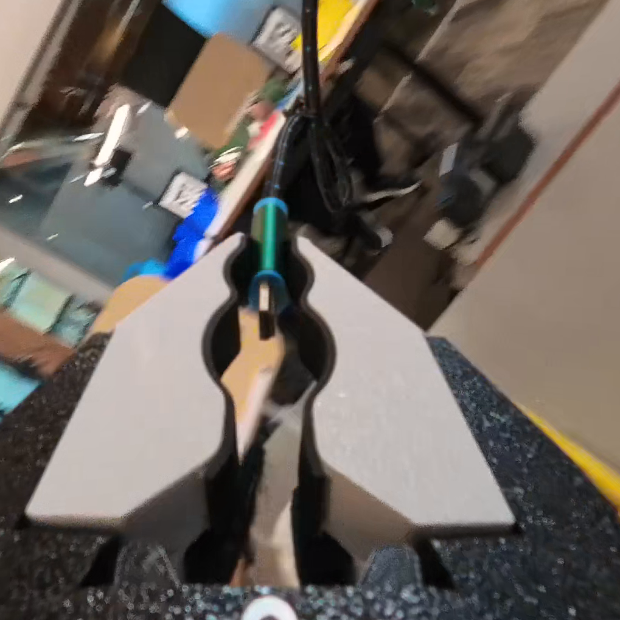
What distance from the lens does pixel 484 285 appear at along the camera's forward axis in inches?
24.93

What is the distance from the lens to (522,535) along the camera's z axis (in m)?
0.07

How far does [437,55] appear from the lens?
3.59 metres

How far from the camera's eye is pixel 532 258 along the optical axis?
0.59 meters

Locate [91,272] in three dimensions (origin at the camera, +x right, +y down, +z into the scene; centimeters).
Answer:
(-190.7, -34.5, 404.1)

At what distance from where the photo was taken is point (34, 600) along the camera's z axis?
0.176ft

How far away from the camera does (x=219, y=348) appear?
0.325 ft

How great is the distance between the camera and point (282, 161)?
6.48 inches

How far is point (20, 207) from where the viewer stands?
12.460 ft

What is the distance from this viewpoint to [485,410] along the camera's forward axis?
0.275ft
